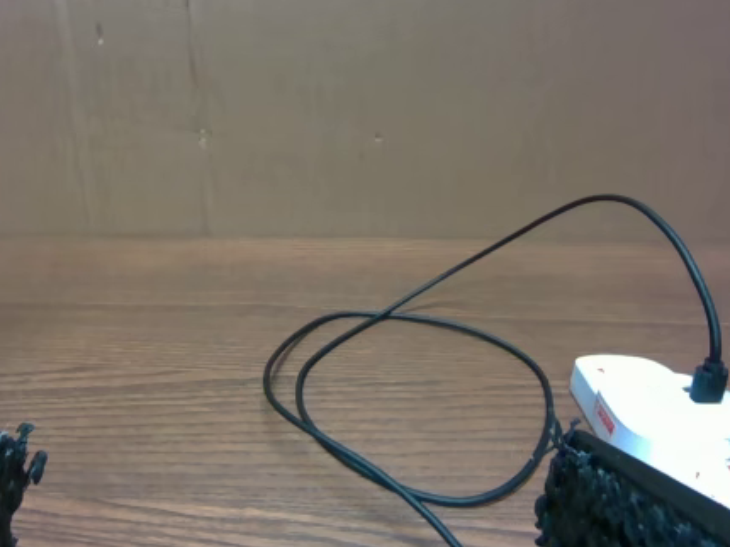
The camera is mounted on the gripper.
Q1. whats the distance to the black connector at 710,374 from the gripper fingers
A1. 12.2 in

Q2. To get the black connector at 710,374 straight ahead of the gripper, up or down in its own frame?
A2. down

